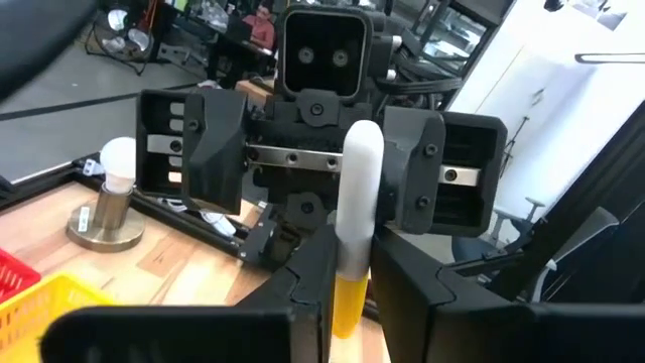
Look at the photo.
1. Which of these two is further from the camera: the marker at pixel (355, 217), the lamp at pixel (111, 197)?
lamp
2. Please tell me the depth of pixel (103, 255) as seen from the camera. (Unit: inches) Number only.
17.5
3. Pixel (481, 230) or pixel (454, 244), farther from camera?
pixel (454, 244)
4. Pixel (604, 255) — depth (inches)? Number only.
66.6
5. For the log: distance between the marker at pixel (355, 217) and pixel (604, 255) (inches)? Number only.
86.4
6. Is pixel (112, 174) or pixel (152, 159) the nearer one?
pixel (152, 159)
